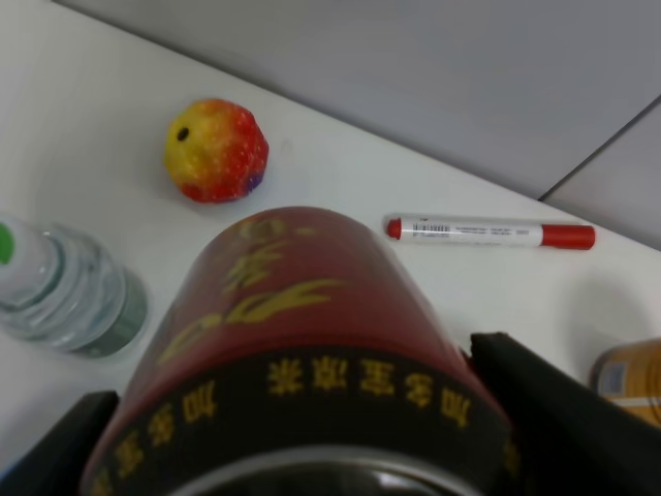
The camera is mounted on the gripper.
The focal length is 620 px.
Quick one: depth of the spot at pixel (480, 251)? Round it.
About 46 centimeters
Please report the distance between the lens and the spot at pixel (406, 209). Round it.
About 47 centimeters
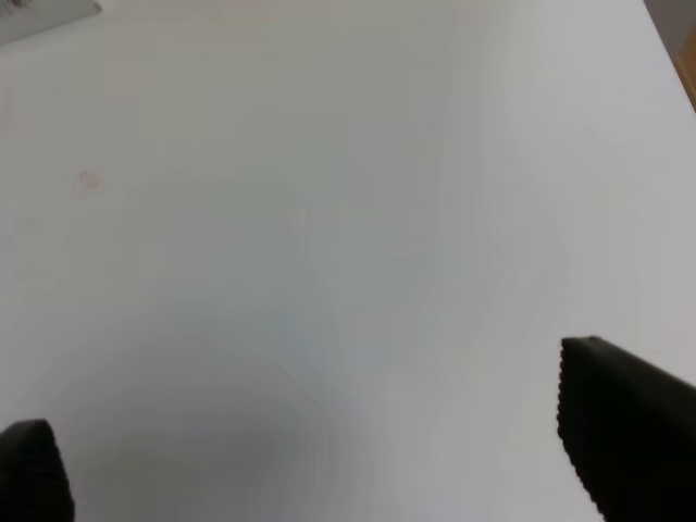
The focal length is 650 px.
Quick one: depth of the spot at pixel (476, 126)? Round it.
About 42 centimeters
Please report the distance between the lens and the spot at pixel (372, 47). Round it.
About 46 centimeters
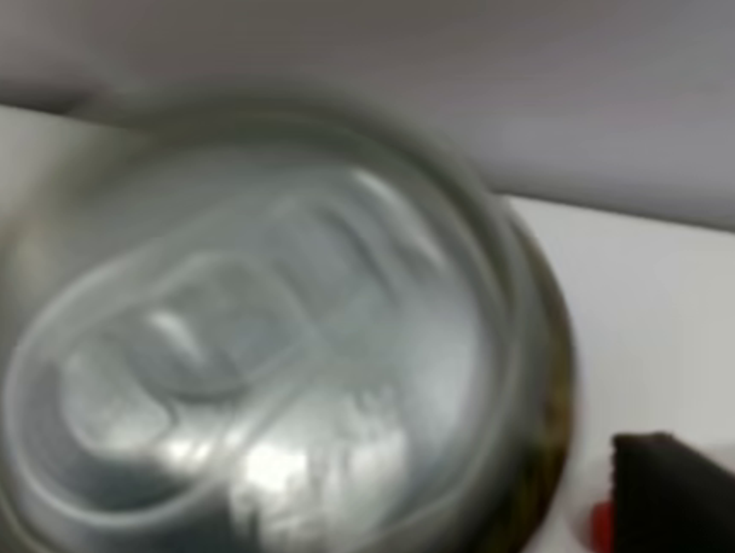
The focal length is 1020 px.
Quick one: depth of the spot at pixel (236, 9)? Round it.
About 19 centimeters
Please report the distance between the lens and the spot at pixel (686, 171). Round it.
About 22 centimeters
